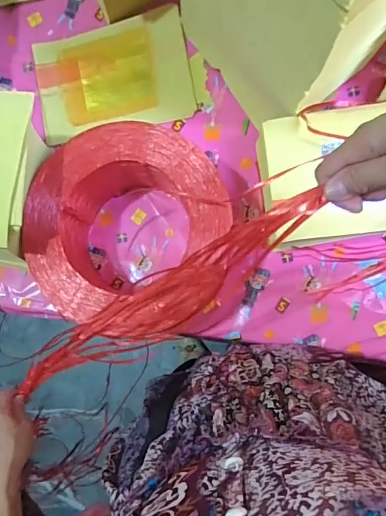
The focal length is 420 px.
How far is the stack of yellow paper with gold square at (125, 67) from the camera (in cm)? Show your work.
Opposite edges: (38, 90), (188, 59)
Real size ≈ 23.4 cm
Size in pixels = √((188 − 38)² + (90 − 59)²) = 153 px
Depth = focal length × real size / size in pixels = 420 × 23.4 / 153 = 64.2 cm
